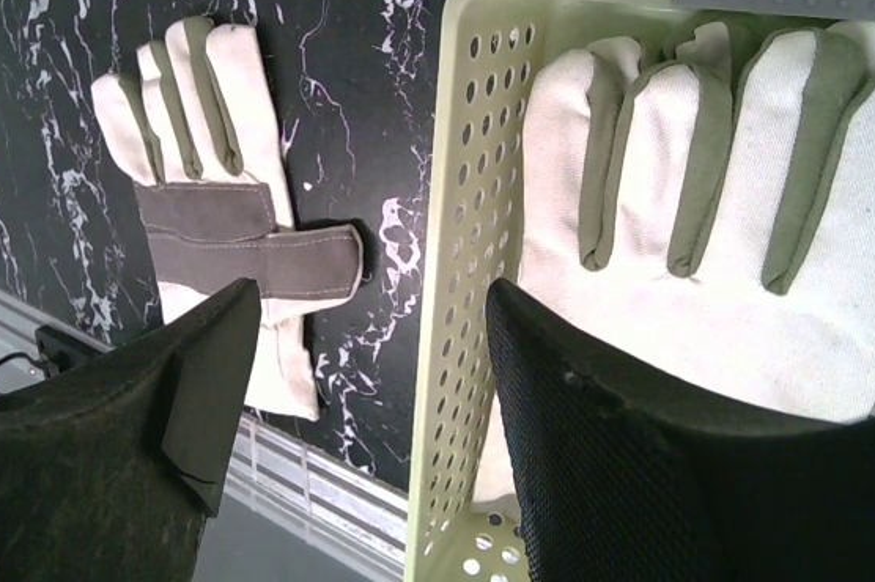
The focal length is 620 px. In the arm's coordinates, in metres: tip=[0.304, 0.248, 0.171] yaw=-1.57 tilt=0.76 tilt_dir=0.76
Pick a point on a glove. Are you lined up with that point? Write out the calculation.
Glove: at (188, 126)
Where the gripper would land, going straight down: (542, 175)
Error right in the picture: about -0.226 m
Error up in the picture: about -0.010 m (measured parallel to the ground, though from here the point appears above the landing spot)
Picture right, in the arm's axes = (cos(yaw), sin(yaw)) = (cos(-1.57), sin(-1.57)) = (0.001, -1.000)
Picture up, in the arm's axes = (-sin(yaw), cos(yaw)) = (1.000, 0.001)
Move = error right * picture right + error up * picture up = -0.226 * (0.001, -1.000) + (-0.010) * (1.000, 0.001) = (-0.010, 0.226) m
Target = tip + move = (0.304, 0.248) + (-0.010, 0.226) = (0.294, 0.474) m
Distance to move = sqrt((-0.010)^2 + 0.226^2) = 0.226 m
Lined up (within 0.02 m)? 0.226 >= 0.02, so no
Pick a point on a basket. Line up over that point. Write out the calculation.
Basket: at (516, 8)
Where the gripper would land, going straight down: (542, 175)
Error right in the picture: about -0.009 m
Error up in the picture: about 0.063 m
Picture right, in the arm's axes = (cos(yaw), sin(yaw)) = (cos(-1.57), sin(-1.57)) = (0.001, -1.000)
Picture up, in the arm's axes = (-sin(yaw), cos(yaw)) = (1.000, 0.001)
Move = error right * picture right + error up * picture up = -0.009 * (0.001, -1.000) + 0.063 * (1.000, 0.001) = (0.063, 0.009) m
Target = tip + move = (0.304, 0.248) + (0.063, 0.009) = (0.367, 0.257) m
Distance to move = sqrt(0.063^2 + 0.009^2) = 0.064 m
Lined up already (within 0.02 m)? 0.064 >= 0.02, so no
